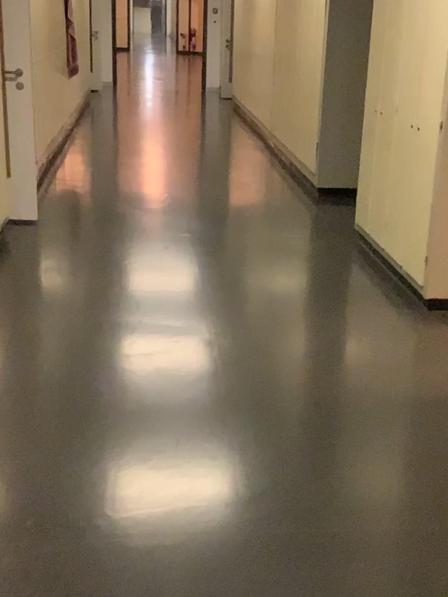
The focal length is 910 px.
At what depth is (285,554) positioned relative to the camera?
8.35 feet

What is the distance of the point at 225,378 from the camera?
374 centimetres

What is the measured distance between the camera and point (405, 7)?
491cm

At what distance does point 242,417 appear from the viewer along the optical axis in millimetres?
3393

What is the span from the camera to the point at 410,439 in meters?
3.25

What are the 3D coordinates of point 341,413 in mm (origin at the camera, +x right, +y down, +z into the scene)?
(448, 440, 3450)

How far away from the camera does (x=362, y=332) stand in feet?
14.2

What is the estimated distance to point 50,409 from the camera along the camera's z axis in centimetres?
341

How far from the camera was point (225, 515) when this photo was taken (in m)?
2.73

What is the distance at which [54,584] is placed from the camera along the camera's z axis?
7.84ft
